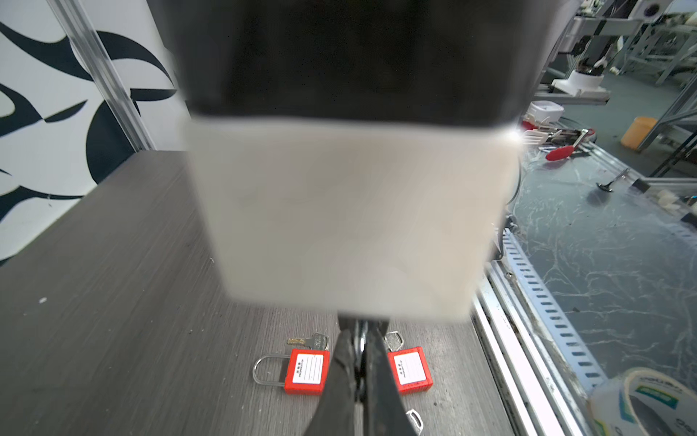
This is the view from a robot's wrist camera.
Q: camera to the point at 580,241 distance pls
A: 45.3 cm
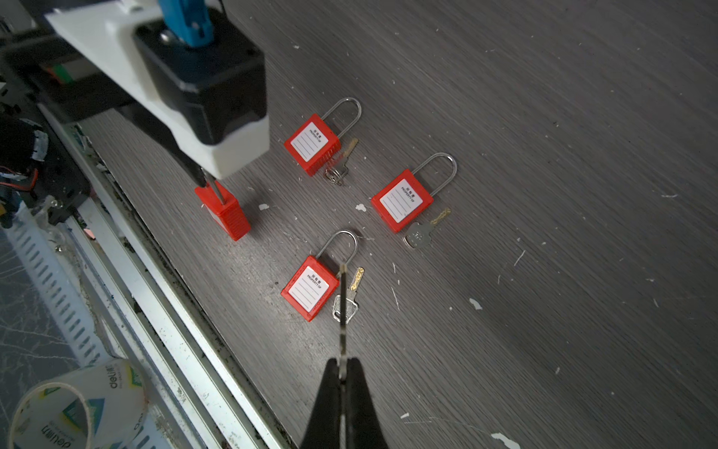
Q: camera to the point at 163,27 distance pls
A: 8.1 cm
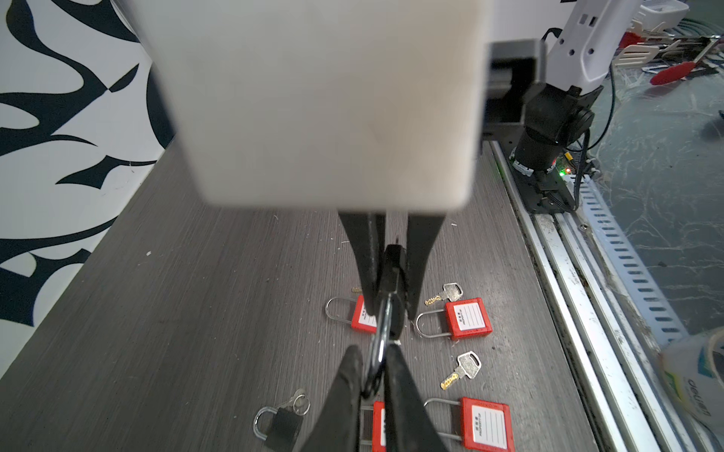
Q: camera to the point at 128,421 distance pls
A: 29.1 cm
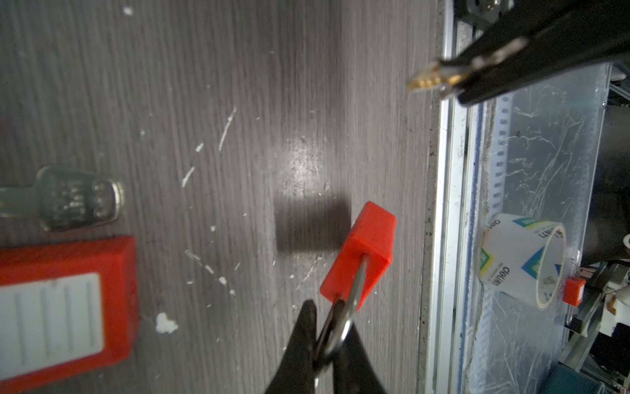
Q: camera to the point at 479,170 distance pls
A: 22.5 cm
